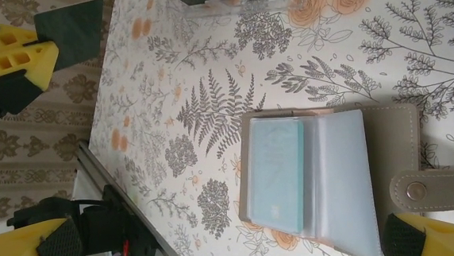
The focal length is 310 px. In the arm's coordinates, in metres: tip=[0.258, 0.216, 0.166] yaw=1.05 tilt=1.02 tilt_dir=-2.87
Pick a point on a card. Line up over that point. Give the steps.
Card: at (71, 32)
Where the gripper would land: (392, 203)
Gap right in the image ≈ -0.191 m
Gap up in the image ≈ 0.137 m
Image right, in the arm's axes = (cos(yaw), sin(yaw)) = (cos(1.05), sin(1.05)) = (0.498, 0.867)
Image up, in the arm's axes = (-sin(yaw), cos(yaw)) = (-0.867, 0.498)
Move = gap right × image right + gap up × image up = -0.191 × (0.498, 0.867) + 0.137 × (-0.867, 0.498) = (-0.214, -0.097) m
New position = tip + move = (0.258, 0.216) + (-0.214, -0.097) = (0.044, 0.119) m
Distance to move = √((-0.214)² + (-0.097)²) = 0.235 m
Already lined up (within 0.02 m)? 0.235 ≥ 0.02, so no
